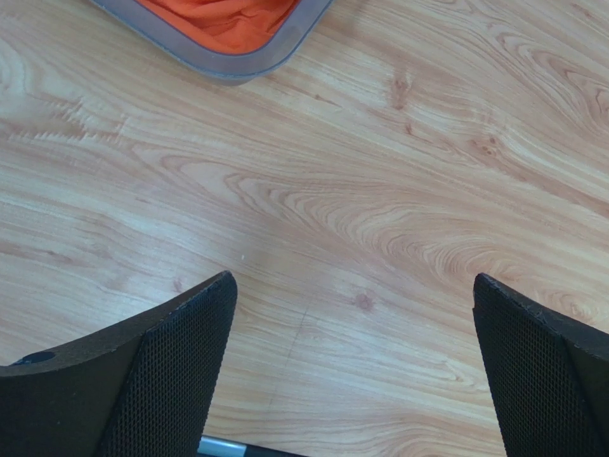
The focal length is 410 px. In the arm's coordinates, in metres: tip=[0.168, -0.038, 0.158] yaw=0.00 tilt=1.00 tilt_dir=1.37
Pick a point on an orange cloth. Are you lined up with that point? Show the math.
Orange cloth: at (230, 26)
Where the gripper would land if lowered vertically: (293, 279)
Gap right in the picture ~ -0.050 m
Gap up in the picture ~ 0.165 m
Picture right, in the arm's axes = (cos(yaw), sin(yaw)) = (cos(0.00), sin(0.00)) = (1.000, 0.000)
Picture up, in the arm's axes = (-sin(yaw), cos(yaw)) = (0.000, 1.000)
Move = gap right * picture right + gap up * picture up = -0.050 * (1.000, 0.000) + 0.165 * (0.000, 1.000) = (-0.050, 0.165) m
Target = tip + move = (0.168, -0.038) + (-0.050, 0.165) = (0.118, 0.127) m
Distance to move = sqrt((-0.050)**2 + 0.165**2) = 0.172 m
Lined up (within 0.02 m)? 0.172 >= 0.02, so no
